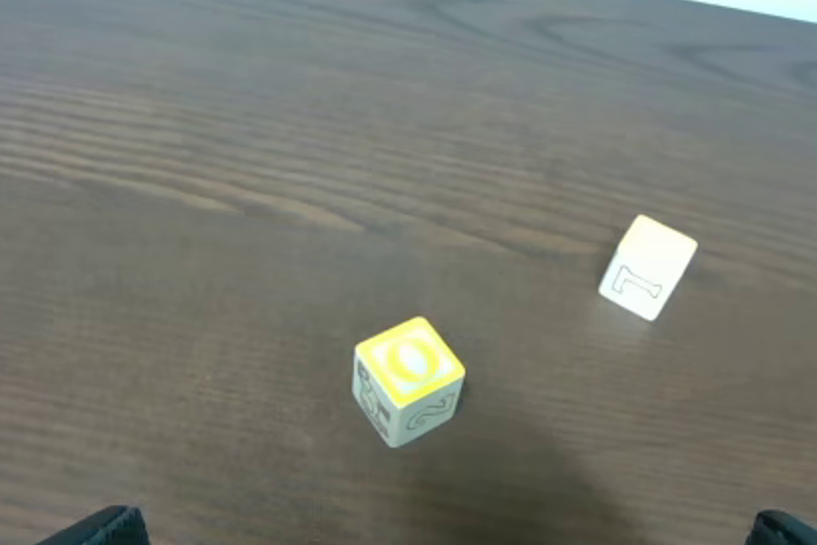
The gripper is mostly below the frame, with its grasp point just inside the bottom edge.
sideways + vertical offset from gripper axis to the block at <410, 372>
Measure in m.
It's 0.010 m left and 0.046 m down in the gripper's frame.
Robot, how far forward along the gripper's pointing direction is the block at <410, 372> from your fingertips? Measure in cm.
12.4 cm more.
